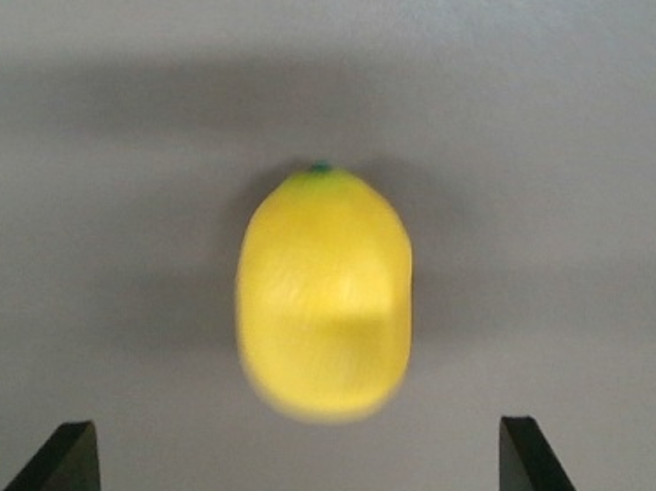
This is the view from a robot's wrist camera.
- Which way, and how far, should the hand shift sideways to be centered on the lemon?
- right 0.006 metres
